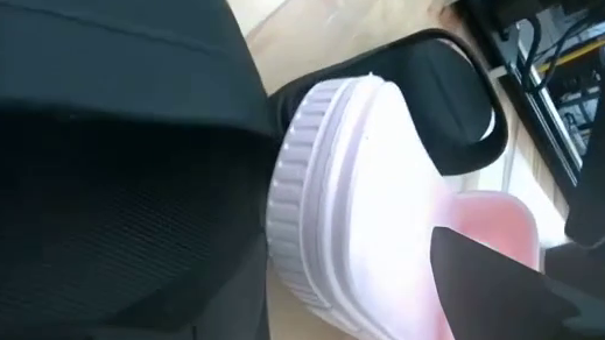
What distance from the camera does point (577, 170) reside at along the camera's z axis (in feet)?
1.790

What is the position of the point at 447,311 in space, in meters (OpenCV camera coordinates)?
(0.037, 0.036, 0.094)

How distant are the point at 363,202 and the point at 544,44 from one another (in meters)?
0.494

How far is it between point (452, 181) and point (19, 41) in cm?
29.6

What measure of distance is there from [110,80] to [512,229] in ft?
0.593

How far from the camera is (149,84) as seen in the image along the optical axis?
8.7 cm

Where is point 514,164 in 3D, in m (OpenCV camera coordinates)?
(0.248, -0.006, 0.428)

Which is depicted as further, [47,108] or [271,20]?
[271,20]

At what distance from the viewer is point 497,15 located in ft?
1.383

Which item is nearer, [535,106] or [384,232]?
[384,232]

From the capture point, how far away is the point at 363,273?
0.342ft

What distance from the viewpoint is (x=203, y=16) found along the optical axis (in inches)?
4.32

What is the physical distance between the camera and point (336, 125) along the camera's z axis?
0.339ft

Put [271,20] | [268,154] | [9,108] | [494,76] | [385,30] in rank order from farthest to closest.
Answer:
[494,76] > [385,30] > [271,20] > [268,154] > [9,108]

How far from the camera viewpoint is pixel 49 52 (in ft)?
0.248

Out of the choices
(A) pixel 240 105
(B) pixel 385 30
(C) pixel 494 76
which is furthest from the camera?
(C) pixel 494 76

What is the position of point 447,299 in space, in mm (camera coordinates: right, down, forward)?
(37, 33, 93)

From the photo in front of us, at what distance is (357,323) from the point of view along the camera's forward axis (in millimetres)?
115

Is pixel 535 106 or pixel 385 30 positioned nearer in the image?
pixel 385 30

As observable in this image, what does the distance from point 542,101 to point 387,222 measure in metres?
0.501

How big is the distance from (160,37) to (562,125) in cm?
62.1

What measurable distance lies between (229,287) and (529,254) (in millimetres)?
160

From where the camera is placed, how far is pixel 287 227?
101 mm
